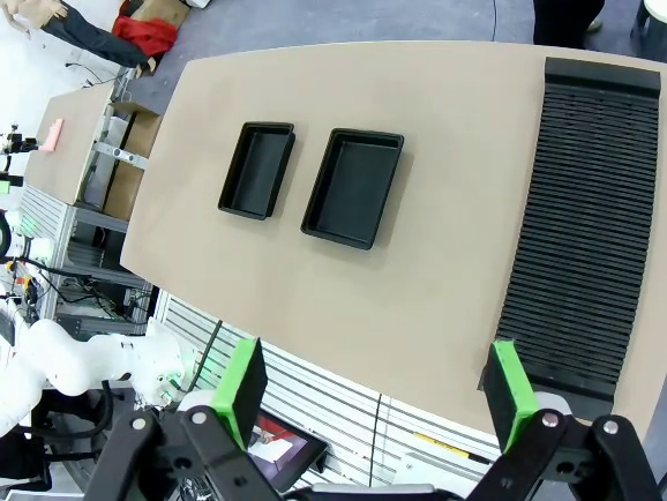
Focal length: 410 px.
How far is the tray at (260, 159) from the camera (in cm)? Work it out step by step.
True size ≈ 19.0 cm
Opposite edges: (243, 214), (271, 123)
Size in the image = √((271 - 243)² + (214 - 123)²) = 95 px
Distance = focal length × true size / size in the image = 410 × 19.0 / 95 = 82.0 cm
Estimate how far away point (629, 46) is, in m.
1.328
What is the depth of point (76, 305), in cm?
194.4
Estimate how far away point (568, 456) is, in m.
0.085
